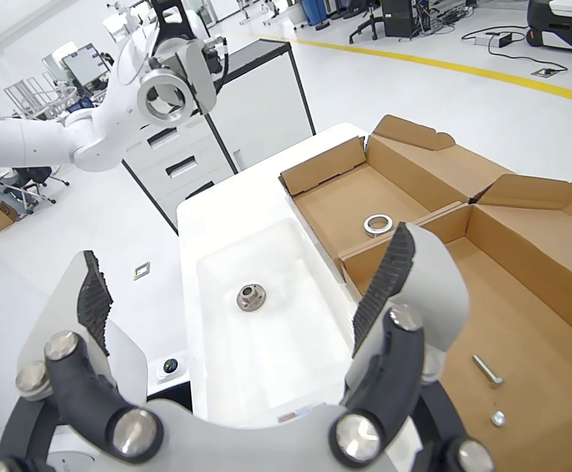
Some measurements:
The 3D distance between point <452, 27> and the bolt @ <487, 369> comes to 3.722 m.
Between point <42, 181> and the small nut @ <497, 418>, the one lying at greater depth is point <42, 181>.
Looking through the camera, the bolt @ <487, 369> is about 0.361 m away.
